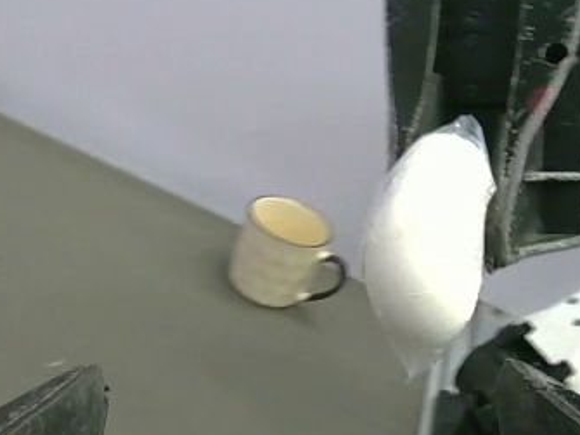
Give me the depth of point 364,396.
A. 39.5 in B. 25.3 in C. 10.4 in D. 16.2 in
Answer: B
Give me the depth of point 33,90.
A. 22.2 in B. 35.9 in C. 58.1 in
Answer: B
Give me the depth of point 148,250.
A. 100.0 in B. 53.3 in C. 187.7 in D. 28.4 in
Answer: D
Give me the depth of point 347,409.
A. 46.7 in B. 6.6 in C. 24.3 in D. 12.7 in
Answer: C
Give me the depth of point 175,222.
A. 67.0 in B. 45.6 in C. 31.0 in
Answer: C
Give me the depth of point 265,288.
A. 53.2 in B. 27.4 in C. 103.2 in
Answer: B
